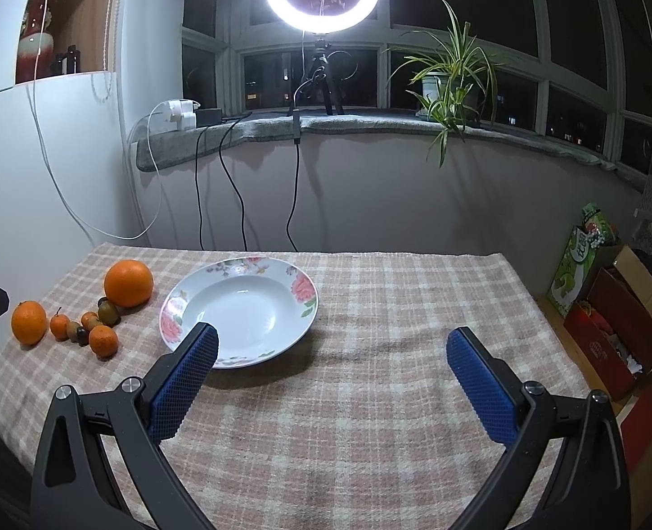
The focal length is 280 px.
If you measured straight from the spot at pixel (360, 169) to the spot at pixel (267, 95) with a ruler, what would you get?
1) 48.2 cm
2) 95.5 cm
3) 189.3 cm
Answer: 2
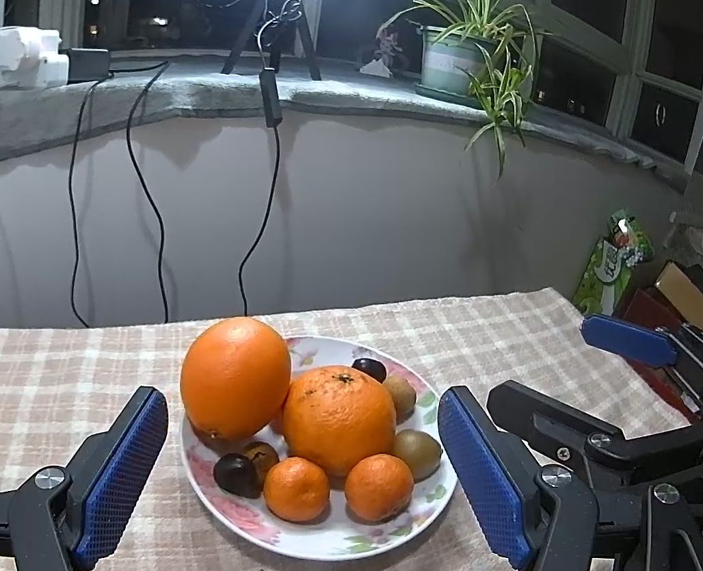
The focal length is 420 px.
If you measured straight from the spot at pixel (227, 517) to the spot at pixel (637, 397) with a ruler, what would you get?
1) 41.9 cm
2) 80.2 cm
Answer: 1
